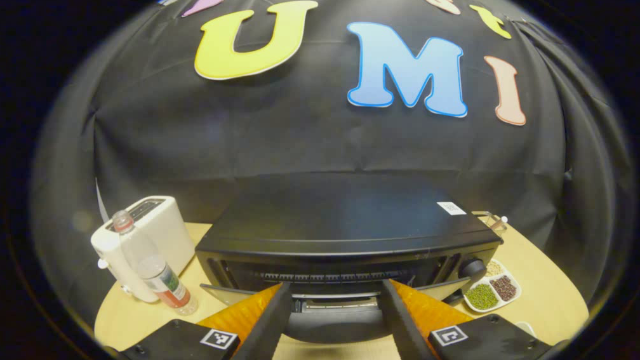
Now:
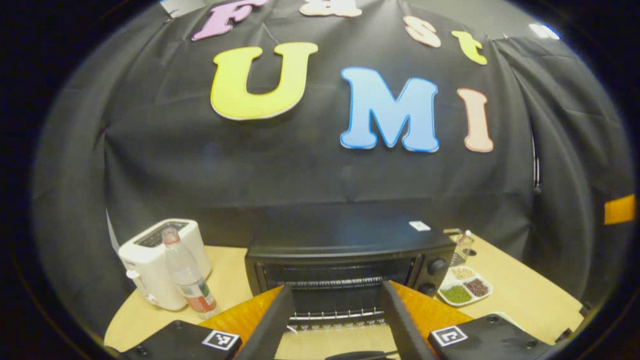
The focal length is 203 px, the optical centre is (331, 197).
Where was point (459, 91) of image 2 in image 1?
[486, 58]
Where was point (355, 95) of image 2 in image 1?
[365, 49]
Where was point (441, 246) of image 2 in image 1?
[480, 242]
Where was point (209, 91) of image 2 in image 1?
[194, 56]
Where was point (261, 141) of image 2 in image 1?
[251, 101]
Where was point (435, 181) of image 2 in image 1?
[462, 153]
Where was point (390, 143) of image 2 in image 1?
[410, 102]
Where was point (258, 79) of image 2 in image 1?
[247, 37]
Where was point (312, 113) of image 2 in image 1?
[313, 70]
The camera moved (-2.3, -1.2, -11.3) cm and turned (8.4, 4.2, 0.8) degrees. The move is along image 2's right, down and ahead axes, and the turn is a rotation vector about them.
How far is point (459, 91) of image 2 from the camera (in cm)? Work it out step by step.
Same point in image 1: (486, 58)
Lens distortion: too large to triangulate
Depth ≈ 58.4 cm
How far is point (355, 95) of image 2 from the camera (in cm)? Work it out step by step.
Same point in image 1: (365, 49)
Lens distortion: too large to triangulate
Depth ≈ 54.2 cm
